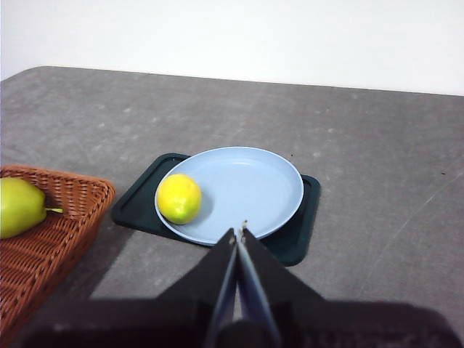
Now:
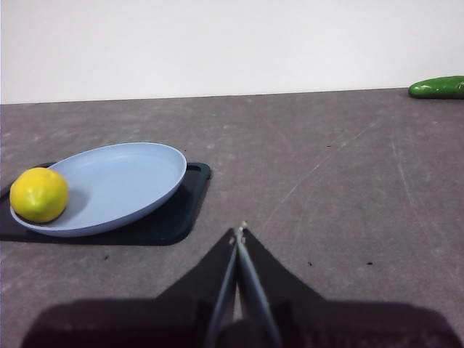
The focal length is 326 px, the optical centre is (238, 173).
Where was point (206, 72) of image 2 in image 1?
[313, 61]
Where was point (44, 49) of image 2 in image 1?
[159, 24]
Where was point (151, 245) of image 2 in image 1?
hidden
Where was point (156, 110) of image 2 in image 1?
[259, 97]
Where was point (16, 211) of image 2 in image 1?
[162, 213]
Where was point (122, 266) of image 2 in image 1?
hidden
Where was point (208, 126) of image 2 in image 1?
[312, 126]
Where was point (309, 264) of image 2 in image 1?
hidden
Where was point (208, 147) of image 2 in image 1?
[314, 154]
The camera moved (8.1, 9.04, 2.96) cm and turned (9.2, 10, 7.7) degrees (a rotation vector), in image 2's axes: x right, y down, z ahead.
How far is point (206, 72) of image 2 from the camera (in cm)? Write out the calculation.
In image 1: (313, 61)
Lens distortion: small
With the camera's turn undone = (313, 61) rotated by (-9.2, -10, -7.7) degrees = (242, 114)
Parallax in y = 114 - 72 = 42 px
Pixels from centre = 114 - 173 = -59 px
Depth = (focal length * move down - pixels from centre * move ahead) / parallax = (326 * 9.04 - (-59) * 2.96) / 42 = (2947.04 - (-174.64)) / 42 = 3121.68 / 42 = 74.3 cm
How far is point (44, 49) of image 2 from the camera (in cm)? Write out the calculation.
In image 1: (159, 24)
Lens distortion: small
With the camera's turn undone = (159, 24) rotated by (-9.2, -10, -7.7) degrees = (86, 92)
Parallax in y = 92 - 49 = 43 px
Pixels from centre = 92 - 173 = -81 px
Depth = (focal length * move down - pixels from centre * move ahead) / parallax = (326 * 9.04 - (-81) * 2.96) / 43 = (2947.04 - (-239.76)) / 43 = 3186.8 / 43 = 74.1 cm
